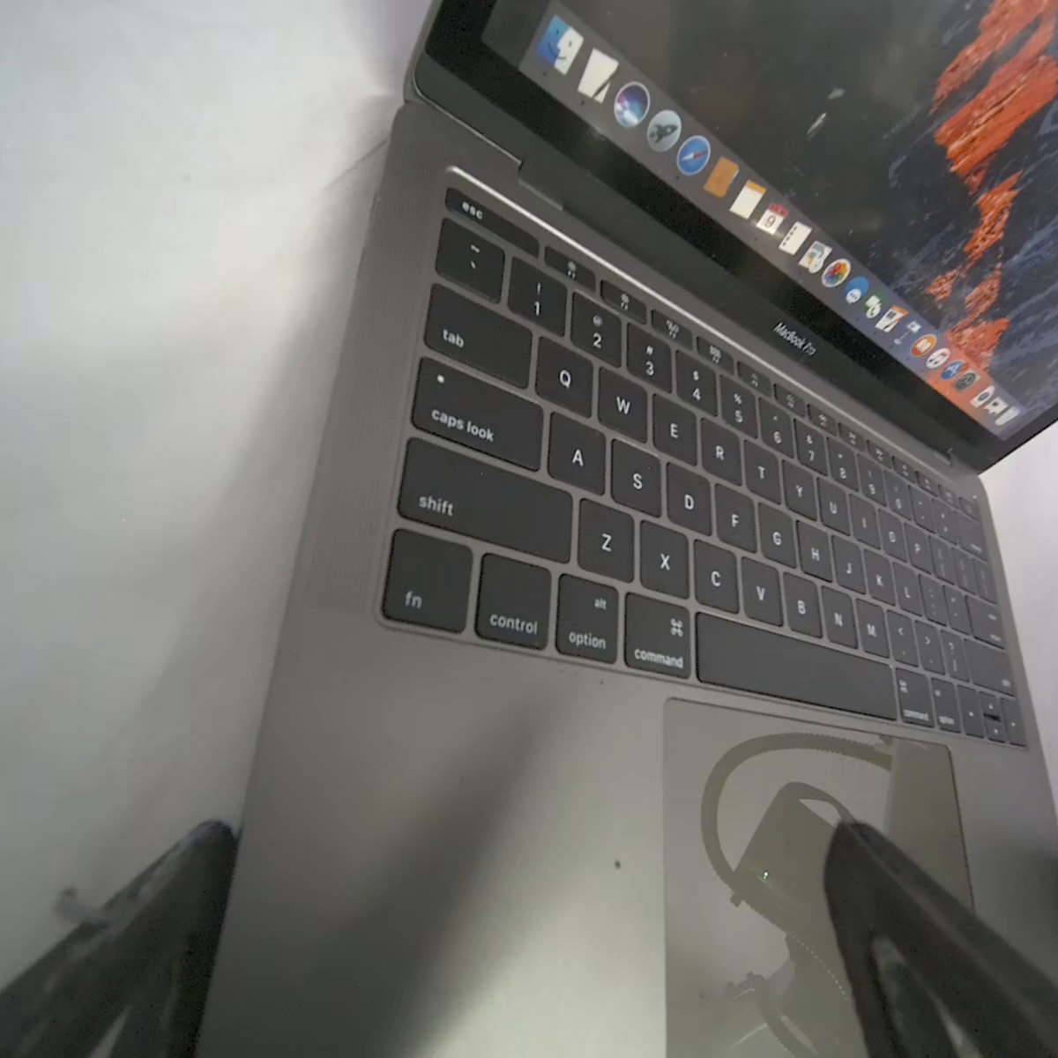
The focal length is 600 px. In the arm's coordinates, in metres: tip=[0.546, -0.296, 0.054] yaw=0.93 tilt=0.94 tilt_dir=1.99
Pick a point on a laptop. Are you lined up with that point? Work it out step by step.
Laptop: at (765, 251)
Where the gripper would land if lowered straight down: (495, 843)
Gap right in the picture ≈ 0.086 m
Gap up in the picture ≈ 0.153 m
Picture right, in the arm's axes = (cos(yaw), sin(yaw)) = (cos(0.93), sin(0.93)) = (0.598, 0.802)
Picture up, in the arm's axes = (-sin(yaw), cos(yaw)) = (-0.802, 0.598)
Move = gap right · picture right + gap up · picture up = 0.086 · (0.598, 0.802) + 0.153 · (-0.802, 0.598) = (-0.071, 0.160) m
Target = tip + move = (0.546, -0.296) + (-0.071, 0.160) = (0.475, -0.136) m
Length of the move = √((-0.071)² + 0.160²) = 0.175 m
Lined up (within 0.02 m)? 0.175 ≥ 0.02, so no
